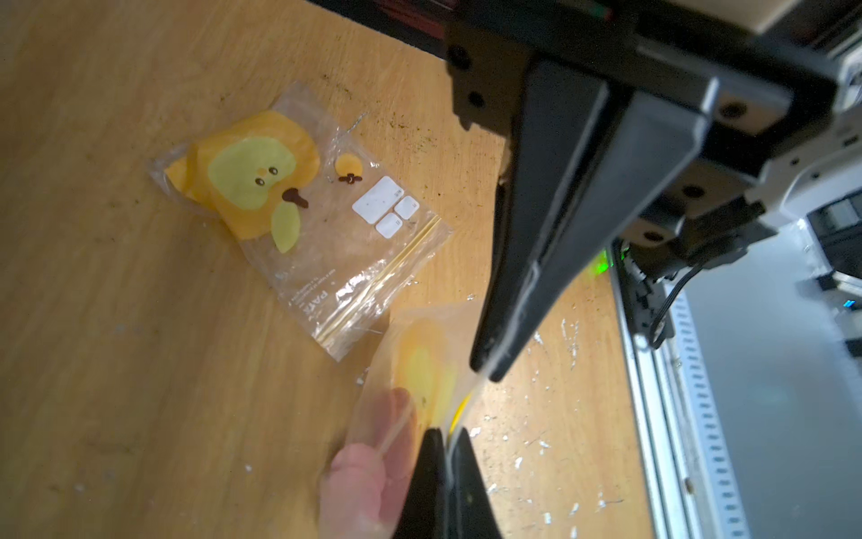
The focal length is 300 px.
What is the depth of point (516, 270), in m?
0.09
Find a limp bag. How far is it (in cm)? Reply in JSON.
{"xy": [330, 227], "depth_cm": 29.7}
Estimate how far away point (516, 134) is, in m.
0.08
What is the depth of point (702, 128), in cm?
7.2
